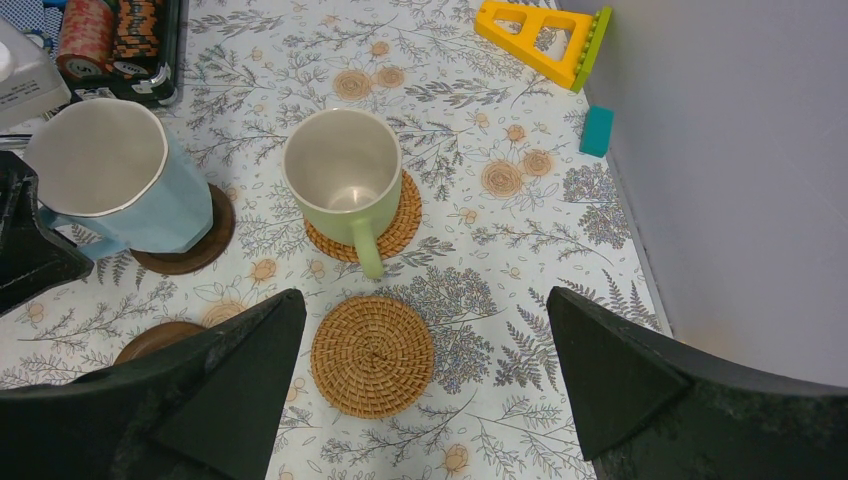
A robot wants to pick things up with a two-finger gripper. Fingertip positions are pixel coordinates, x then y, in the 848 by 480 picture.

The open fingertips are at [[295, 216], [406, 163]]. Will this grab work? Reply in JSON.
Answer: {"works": true}

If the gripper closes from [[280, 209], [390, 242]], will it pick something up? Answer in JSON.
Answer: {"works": true}

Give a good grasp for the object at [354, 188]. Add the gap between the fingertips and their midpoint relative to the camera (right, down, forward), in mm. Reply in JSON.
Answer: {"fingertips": [[282, 184], [404, 208]], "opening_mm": 90, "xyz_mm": [-61, -35, 313]}

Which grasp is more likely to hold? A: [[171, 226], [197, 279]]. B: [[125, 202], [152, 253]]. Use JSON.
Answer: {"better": "B", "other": "misses"}

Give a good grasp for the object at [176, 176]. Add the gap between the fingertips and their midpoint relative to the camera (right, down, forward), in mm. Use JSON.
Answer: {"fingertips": [[96, 244], [207, 161]], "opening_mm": 89, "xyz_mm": [-188, -30, 295]}

